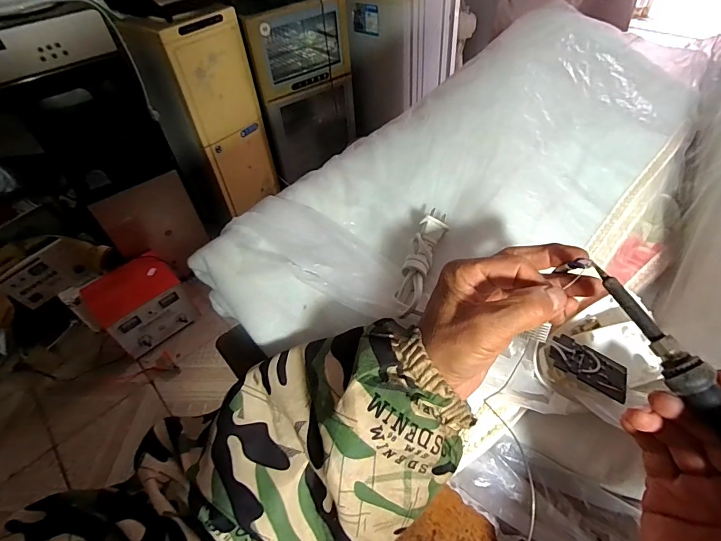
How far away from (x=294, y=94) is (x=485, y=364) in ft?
4.978

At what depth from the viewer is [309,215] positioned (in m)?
0.402

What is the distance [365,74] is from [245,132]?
558 millimetres

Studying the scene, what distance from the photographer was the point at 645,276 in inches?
15.69

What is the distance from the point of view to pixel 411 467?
254mm

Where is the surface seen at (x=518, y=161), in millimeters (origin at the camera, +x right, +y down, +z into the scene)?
(164, -113, 405)

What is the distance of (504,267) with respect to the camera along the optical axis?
26.7cm

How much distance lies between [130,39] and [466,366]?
119.1 cm

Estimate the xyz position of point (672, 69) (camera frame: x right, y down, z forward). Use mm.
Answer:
(385, -247, 481)

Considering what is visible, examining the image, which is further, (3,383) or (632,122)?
(3,383)

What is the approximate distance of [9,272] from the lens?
1.111 meters

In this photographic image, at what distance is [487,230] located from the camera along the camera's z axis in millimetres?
373

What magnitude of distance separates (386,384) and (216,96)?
1.311 metres

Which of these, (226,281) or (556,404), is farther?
(226,281)

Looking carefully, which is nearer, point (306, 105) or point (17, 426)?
point (17, 426)

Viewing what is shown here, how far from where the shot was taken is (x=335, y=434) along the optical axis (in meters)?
0.249

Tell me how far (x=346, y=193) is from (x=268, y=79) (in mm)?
1198

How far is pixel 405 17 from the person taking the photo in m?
1.461

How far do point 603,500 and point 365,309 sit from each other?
0.804 ft

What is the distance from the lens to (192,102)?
121.9cm

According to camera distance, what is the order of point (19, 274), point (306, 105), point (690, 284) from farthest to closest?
point (306, 105)
point (19, 274)
point (690, 284)

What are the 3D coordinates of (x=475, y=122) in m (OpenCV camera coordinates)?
(0.125, -0.161, 0.425)

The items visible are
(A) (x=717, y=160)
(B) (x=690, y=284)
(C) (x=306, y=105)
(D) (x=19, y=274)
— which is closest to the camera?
(B) (x=690, y=284)
